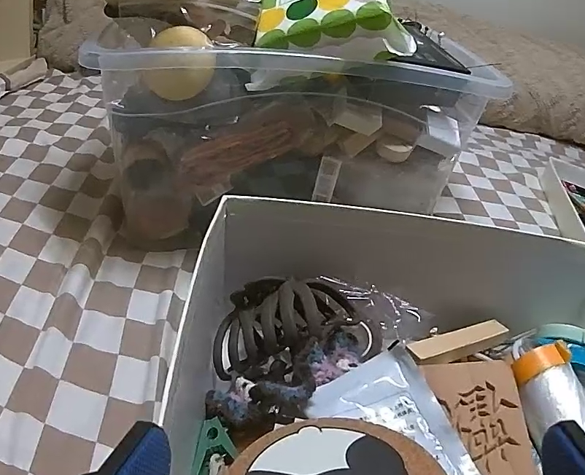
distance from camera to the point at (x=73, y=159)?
513 millimeters

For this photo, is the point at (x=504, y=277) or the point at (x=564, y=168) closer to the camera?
the point at (x=504, y=277)

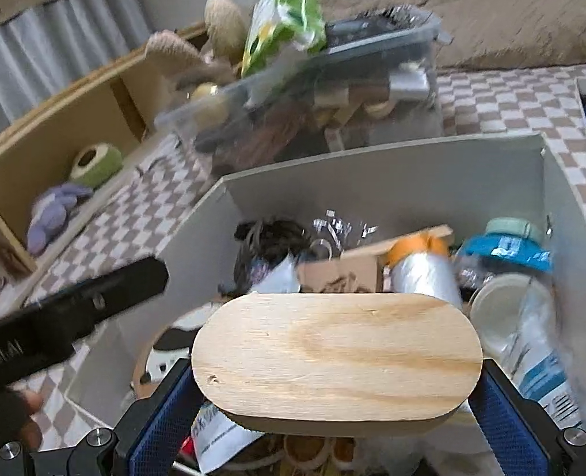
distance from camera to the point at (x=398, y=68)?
364 millimeters

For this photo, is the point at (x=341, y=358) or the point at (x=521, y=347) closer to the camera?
the point at (x=341, y=358)

